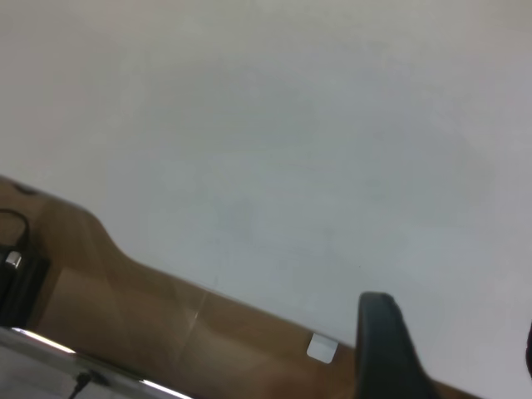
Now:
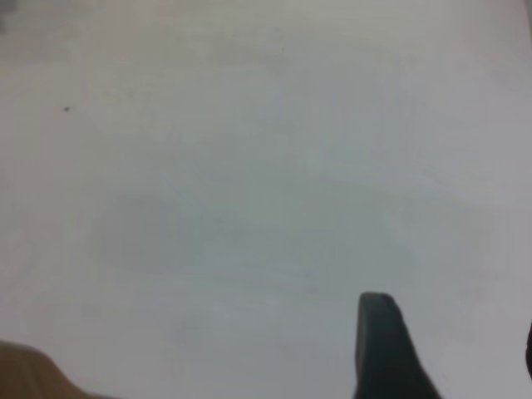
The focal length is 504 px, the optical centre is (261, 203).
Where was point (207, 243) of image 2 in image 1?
[271, 132]
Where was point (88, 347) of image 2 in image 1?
[140, 219]
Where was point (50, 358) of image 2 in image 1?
[102, 223]
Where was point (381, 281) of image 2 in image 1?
[453, 203]
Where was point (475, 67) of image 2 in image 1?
out of view
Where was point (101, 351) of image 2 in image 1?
[153, 225]
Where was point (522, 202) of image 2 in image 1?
out of view
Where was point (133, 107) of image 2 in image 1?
out of view
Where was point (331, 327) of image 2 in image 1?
[388, 242]
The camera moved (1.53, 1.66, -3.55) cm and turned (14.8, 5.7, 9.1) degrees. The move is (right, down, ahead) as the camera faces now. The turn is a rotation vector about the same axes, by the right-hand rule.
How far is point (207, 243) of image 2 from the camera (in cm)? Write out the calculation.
Match in image 1: (271, 132)
Lens distortion: small
Without the rotation = (271, 132) rotated by (-14.8, -5.7, -9.1) degrees = (220, 266)
Parallax in y = 266 - 243 = 23 px
Pixels from centre = 266 - 203 = 63 px
Depth = (focal length * move down - pixels from centre * move ahead) / parallax = (504 * 1.66 - 63 * (-3.55)) / 23 = (836.64 - (-223.65)) / 23 = 1060.29 / 23 = 46.1 cm
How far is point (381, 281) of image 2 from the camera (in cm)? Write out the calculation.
Match in image 1: (453, 203)
Lens distortion: small
Without the rotation = (453, 203) rotated by (-14.8, -5.7, -9.1) degrees = (410, 307)
Parallax in x = 410 - 381 = 29 px
Pixels from centre = 410 - 261 = 149 px
Depth = (focal length * move right - pixels from centre * move ahead) / parallax = (504 * 1.53 - 149 * (-3.55)) / 29 = (771.12 - (-528.95)) / 29 = 1300.07 / 29 = 44.8 cm
